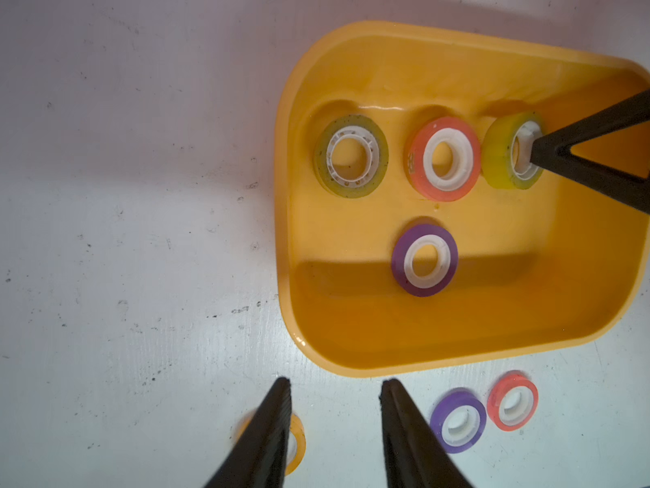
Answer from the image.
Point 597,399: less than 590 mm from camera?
yes
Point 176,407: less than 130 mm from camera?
no
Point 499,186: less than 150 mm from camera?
no
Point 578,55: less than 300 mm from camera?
yes
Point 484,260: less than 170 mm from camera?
no
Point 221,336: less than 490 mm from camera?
yes
